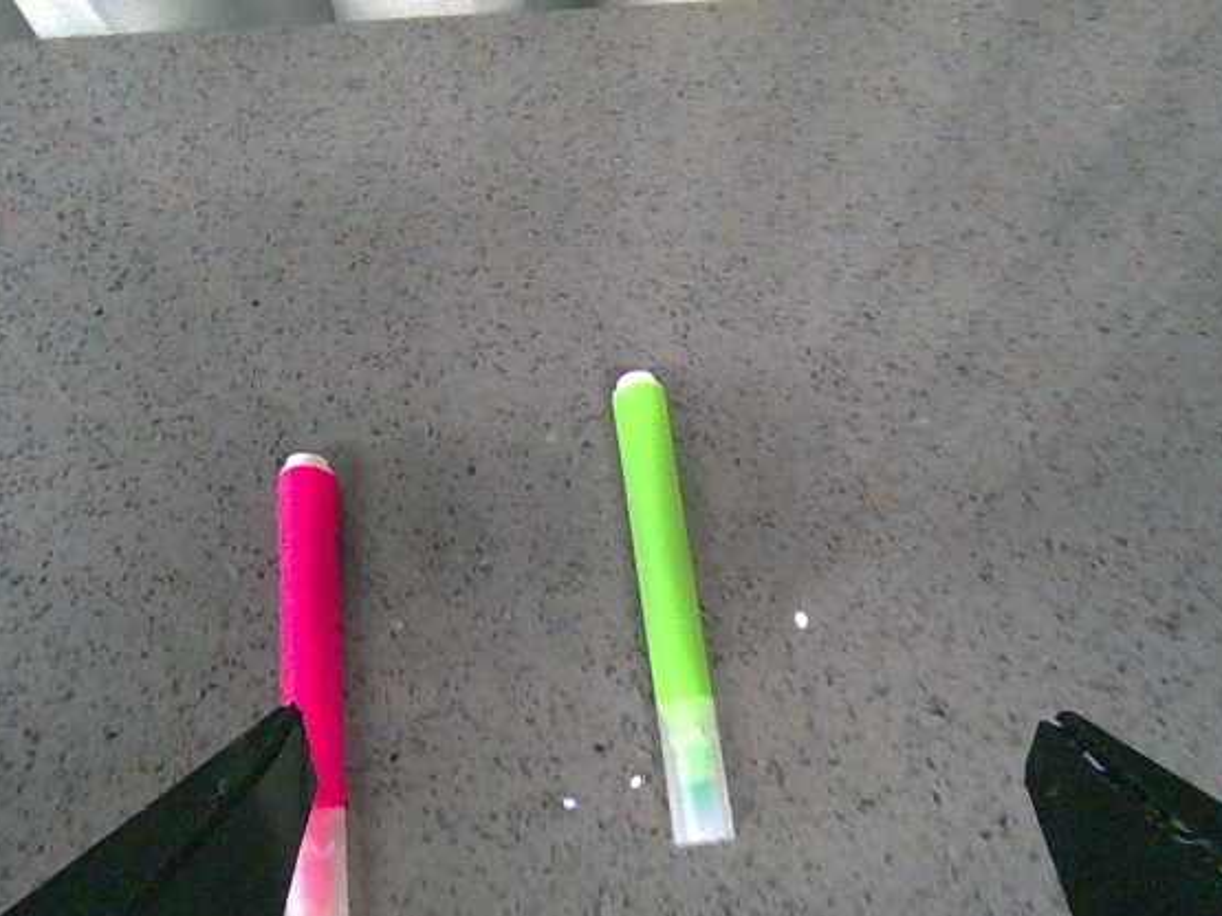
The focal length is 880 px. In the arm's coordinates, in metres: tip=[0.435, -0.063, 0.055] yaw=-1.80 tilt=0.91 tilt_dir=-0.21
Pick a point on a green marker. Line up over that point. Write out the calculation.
Green marker: at (701, 813)
Going straight down, the gripper lands at: (613, 825)
Gap right in the image ≈ 0.021 m
Gap up in the image ≈ 0.003 m
Image right, in the arm's axes = (cos(yaw), sin(yaw)) = (cos(-1.80), sin(-1.80)) = (-0.227, -0.974)
Image up, in the arm's axes = (-sin(yaw), cos(yaw)) = (0.974, -0.227)
Move = gap right × image right + gap up × image up = 0.021 × (-0.227, -0.974) + 0.003 × (0.974, -0.227) = (-0.002, -0.021) m
New position = tip + move = (0.435, -0.063) + (-0.002, -0.021) = (0.433, -0.084) m
Distance to move = √((-0.002)² + (-0.021)²) = 0.021 m
Lined up before moving (within 0.02 m)? 0.021 ≥ 0.02, so no
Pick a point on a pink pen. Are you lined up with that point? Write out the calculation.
Pink pen: at (309, 582)
Going straight down, the gripper lands at: (613, 825)
Gap right in the image ≈ -0.081 m
Gap up in the image ≈ 0.058 m
Image right, in the arm's axes = (cos(yaw), sin(yaw)) = (cos(-1.80), sin(-1.80)) = (-0.227, -0.974)
Image up, in the arm's axes = (-sin(yaw), cos(yaw)) = (0.974, -0.227)
Move = gap right × image right + gap up × image up = -0.081 × (-0.227, -0.974) + 0.058 × (0.974, -0.227) = (0.075, 0.066) m
New position = tip + move = (0.435, -0.063) + (0.075, 0.066) = (0.510, 0.003) m
Distance to move = √(0.075² + 0.066²) = 0.100 m
Lined up (within 0.02 m)? 0.100 ≥ 0.02, so no
